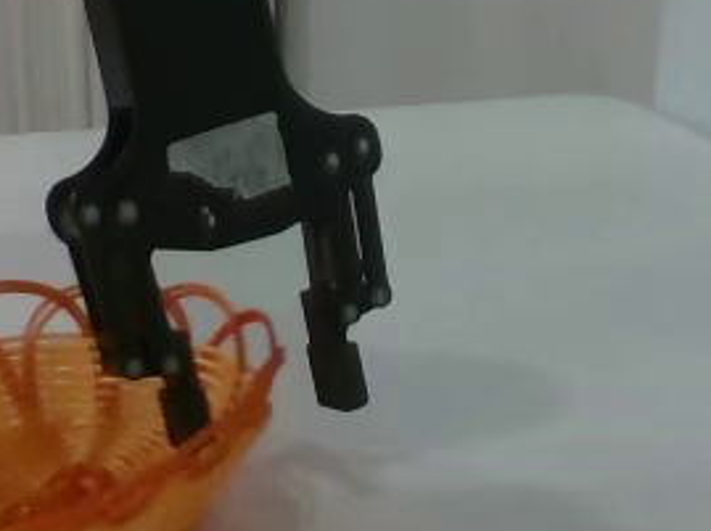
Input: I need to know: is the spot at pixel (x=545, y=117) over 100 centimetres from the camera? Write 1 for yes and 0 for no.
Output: 0
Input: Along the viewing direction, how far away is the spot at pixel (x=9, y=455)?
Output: I'd say 45.3 centimetres.
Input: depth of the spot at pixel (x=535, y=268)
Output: 63.6 centimetres or so.
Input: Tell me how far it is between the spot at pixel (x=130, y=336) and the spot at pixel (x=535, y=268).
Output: 28.7 centimetres or so.
